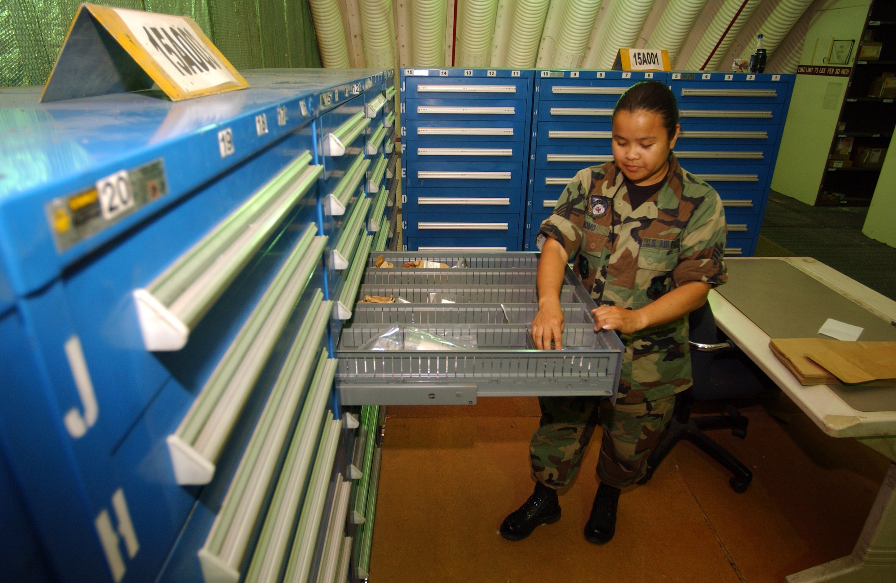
So which is further, the rolled-up sleeve at (703, 245) or the black combat boot at (603, 515)?
Answer: The black combat boot
I want the one farther from the camera, the camouflage uniform trousers or the plastic bag in drawer at (416, 341).
Answer: The camouflage uniform trousers
In the real world, how wide is the woman in camouflage uniform?
Answer: 1.7 ft
